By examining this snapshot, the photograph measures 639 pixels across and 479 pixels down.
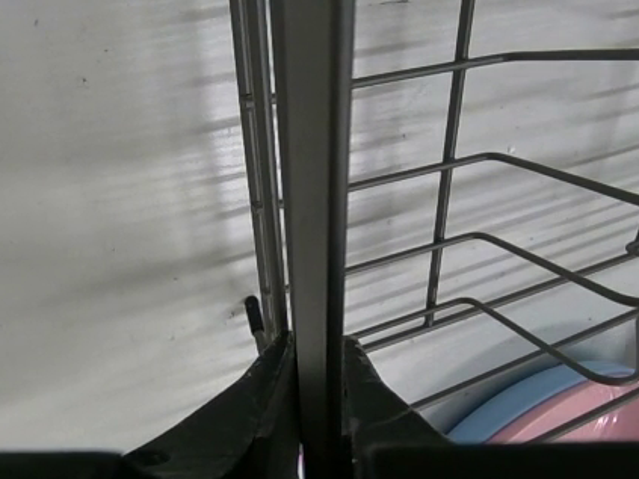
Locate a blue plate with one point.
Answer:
[517, 405]

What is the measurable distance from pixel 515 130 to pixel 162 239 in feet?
0.513

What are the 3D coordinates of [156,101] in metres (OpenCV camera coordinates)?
(-0.054, -0.045, 0.201)

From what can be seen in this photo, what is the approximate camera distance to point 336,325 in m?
0.086

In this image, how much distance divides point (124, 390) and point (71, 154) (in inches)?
4.10

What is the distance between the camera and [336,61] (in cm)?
6.5

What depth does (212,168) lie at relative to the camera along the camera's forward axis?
0.220 m

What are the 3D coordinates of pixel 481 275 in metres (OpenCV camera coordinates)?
(0.083, 0.019, 0.299)

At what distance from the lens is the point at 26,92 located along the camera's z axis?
18.4 centimetres

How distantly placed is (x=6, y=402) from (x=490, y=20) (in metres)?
0.238

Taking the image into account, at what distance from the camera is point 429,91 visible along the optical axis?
0.235 meters

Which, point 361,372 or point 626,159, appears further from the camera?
point 626,159

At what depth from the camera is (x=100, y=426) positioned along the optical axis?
250 mm

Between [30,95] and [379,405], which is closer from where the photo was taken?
[379,405]

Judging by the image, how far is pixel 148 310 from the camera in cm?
23.4

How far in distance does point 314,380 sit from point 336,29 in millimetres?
54

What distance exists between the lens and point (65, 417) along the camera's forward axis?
0.241 meters
